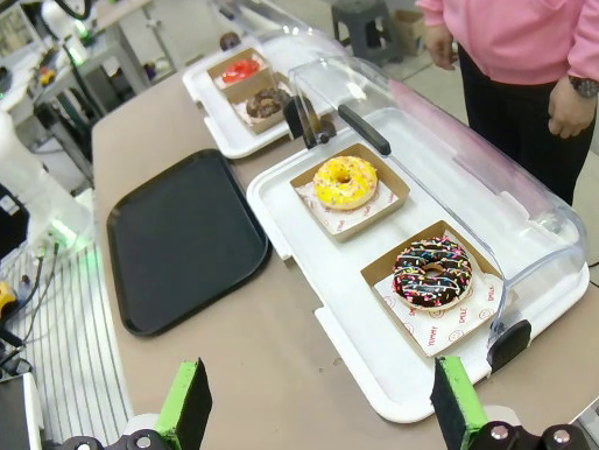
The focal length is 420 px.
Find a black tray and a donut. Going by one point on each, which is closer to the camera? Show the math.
Black tray: pixel (188, 240), depth ≈ 66.3 cm
Donut: pixel (438, 255), depth ≈ 49.1 cm
Compare the depths: 49.1 < 66.3
Answer: donut
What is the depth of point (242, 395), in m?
0.483
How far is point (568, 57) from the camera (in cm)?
66.7
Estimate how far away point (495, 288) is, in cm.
47.7
